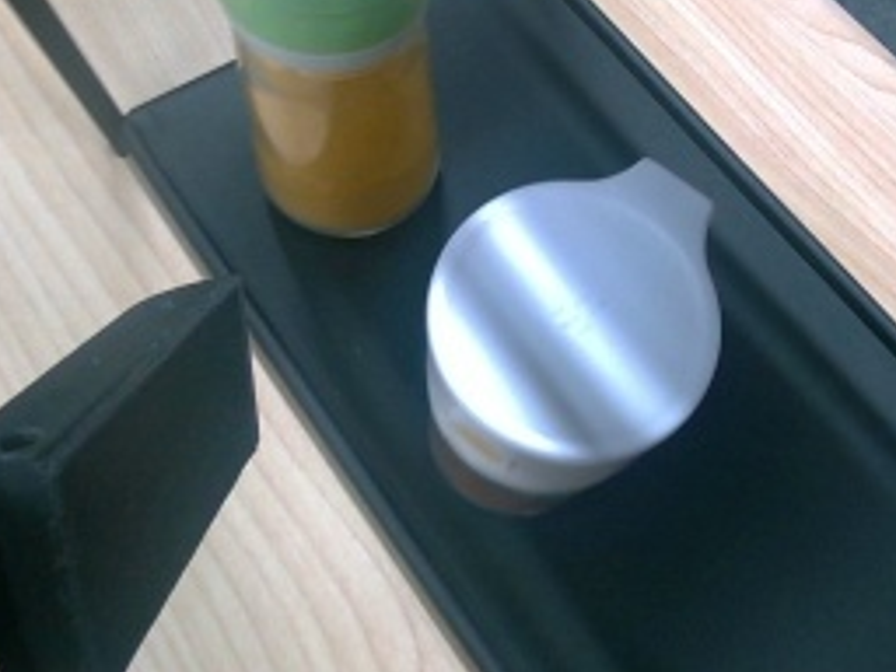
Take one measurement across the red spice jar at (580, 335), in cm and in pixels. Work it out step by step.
Physical size ≈ 7.7 cm
Edge pixels: (428, 346), (718, 326)
Apparent size = sqrt((718 - 428)^2 + (346 - 326)^2) = 291 px
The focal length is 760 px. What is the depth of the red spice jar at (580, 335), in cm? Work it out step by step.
Depth = focal length * physical size / apparent size = 760 * 7.7 / 291 = 20.1 cm
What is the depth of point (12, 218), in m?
0.364
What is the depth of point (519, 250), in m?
0.209
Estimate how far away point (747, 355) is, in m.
0.350
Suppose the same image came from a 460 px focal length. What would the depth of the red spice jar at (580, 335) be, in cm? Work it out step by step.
Depth = focal length * physical size / apparent size = 460 * 7.7 / 291 = 12.2 cm
